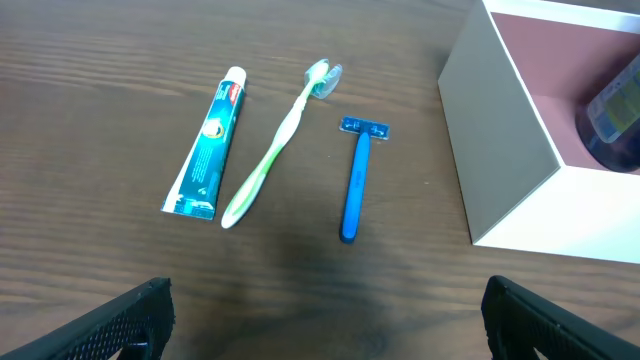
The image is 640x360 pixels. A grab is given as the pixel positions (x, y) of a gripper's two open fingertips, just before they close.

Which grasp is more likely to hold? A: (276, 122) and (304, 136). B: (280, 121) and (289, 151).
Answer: A

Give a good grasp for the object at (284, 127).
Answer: [[267, 128], [303, 143]]

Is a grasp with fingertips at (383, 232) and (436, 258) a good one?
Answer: No

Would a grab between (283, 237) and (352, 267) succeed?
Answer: No

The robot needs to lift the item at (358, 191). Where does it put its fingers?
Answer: [[336, 168], [379, 182]]

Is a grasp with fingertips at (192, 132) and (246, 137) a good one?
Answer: Yes

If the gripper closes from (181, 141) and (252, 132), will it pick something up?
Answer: Yes

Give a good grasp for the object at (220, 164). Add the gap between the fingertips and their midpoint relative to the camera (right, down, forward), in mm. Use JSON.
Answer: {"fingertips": [[190, 134], [246, 139]], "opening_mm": 44, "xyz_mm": [-83, -35, 261]}

